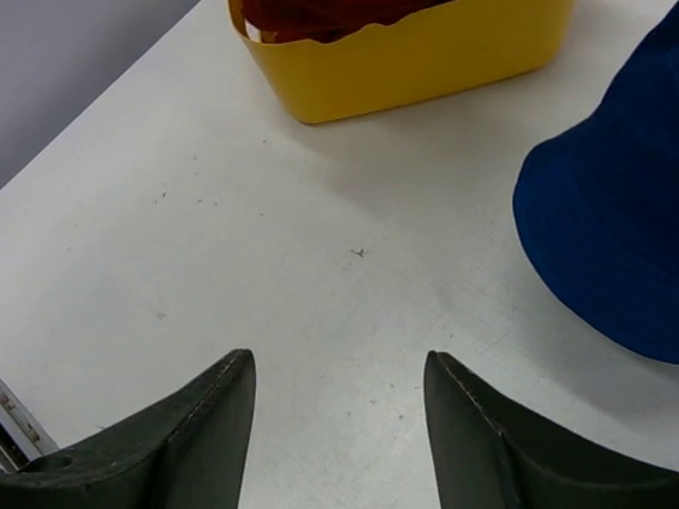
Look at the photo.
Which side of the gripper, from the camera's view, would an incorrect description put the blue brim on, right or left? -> left
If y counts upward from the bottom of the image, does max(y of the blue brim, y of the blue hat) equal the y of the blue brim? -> no
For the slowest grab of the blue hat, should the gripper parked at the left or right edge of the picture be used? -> left
